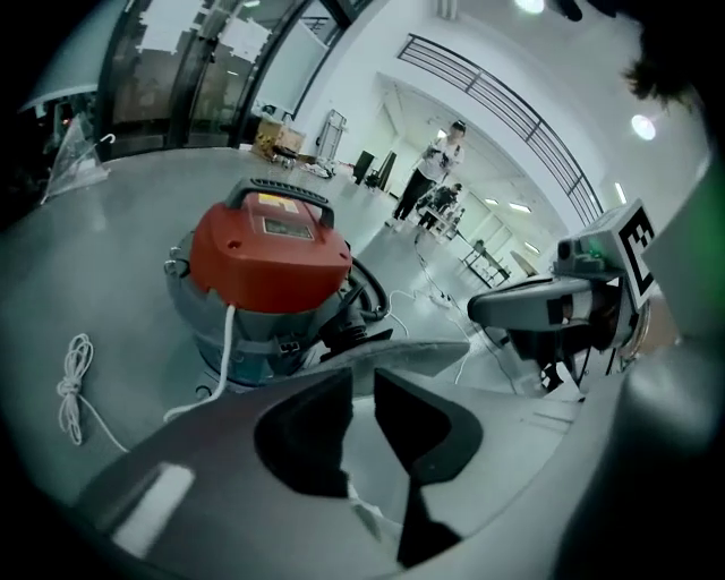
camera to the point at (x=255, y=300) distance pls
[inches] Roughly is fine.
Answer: About 6 in from the camera.
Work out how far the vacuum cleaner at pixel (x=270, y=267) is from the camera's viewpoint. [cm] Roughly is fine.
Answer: The camera is 14 cm from the vacuum cleaner at pixel (x=270, y=267).
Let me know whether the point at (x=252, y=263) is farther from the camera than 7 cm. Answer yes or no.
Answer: yes
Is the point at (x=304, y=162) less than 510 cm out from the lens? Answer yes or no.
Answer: yes
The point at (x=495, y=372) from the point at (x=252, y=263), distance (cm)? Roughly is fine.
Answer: roughly 163 cm
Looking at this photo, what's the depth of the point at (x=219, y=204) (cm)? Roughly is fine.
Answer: Roughly 16 cm from the viewpoint.
